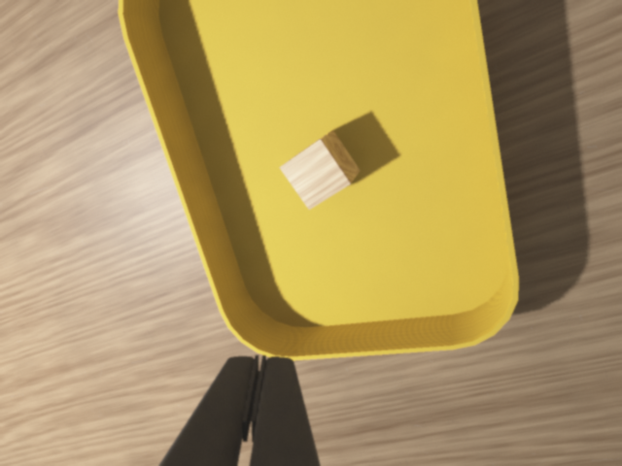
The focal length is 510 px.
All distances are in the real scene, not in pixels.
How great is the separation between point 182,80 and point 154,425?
0.970ft

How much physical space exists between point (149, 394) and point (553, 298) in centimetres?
32.2

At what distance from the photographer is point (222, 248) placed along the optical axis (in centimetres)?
33.7

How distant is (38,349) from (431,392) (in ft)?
1.099

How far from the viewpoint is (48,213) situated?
1.270 feet

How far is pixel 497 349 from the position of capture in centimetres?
32.7

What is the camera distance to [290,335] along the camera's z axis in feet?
1.145

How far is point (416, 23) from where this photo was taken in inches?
10.55

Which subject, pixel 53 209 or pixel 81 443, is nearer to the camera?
pixel 53 209

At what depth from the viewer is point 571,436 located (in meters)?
0.335

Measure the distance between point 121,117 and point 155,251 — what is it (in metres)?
0.097

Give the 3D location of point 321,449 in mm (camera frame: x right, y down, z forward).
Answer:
(8, 170, 399)

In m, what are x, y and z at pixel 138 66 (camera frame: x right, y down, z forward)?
(-0.095, -0.092, 0.281)

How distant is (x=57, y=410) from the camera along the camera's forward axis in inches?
18.47

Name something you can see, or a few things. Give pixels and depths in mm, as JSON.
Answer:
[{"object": "tray", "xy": [404, 140], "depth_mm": 292}, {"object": "block", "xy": [321, 170], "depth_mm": 281}]

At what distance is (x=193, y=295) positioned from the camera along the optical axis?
14.87 inches

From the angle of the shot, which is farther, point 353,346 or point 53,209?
point 53,209

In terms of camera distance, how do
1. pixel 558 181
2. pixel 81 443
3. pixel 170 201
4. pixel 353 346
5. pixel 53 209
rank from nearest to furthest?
pixel 558 181
pixel 353 346
pixel 170 201
pixel 53 209
pixel 81 443
